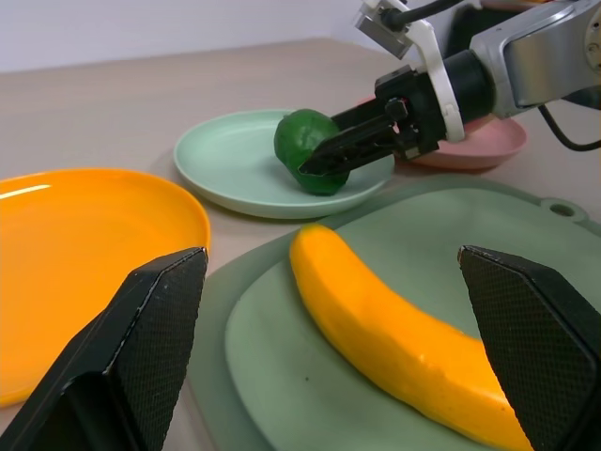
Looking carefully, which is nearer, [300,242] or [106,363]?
[106,363]

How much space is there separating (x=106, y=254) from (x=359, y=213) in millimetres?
179

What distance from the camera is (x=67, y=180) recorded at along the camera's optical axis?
29.0 centimetres

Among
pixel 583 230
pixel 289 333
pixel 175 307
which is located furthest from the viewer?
pixel 583 230

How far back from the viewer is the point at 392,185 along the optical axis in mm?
328

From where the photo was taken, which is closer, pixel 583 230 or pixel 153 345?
pixel 153 345

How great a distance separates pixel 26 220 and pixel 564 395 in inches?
12.72

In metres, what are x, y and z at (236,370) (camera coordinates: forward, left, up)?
(0.174, 0.030, -0.067)

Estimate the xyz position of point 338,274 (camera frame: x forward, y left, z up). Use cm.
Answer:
(18.4, -1.9, -2.3)

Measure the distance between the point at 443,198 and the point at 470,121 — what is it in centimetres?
8.3

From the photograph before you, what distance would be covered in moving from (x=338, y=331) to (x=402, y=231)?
0.128 metres

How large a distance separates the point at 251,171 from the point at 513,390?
287 millimetres

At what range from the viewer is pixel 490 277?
0.086 m

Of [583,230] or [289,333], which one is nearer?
[289,333]

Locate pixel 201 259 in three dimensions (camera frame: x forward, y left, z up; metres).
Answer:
(0.097, 0.026, -0.008)

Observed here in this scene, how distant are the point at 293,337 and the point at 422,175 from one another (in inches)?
8.76

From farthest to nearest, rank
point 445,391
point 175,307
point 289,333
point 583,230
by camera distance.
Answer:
point 583,230, point 289,333, point 445,391, point 175,307

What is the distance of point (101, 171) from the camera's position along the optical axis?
28.9 cm

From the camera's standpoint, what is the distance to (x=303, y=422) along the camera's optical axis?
0.521 ft

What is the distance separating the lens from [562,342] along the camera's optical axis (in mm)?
63

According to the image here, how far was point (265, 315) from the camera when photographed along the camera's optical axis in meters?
0.198

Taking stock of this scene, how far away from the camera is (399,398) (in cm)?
15.9

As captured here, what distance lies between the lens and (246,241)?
0.846ft
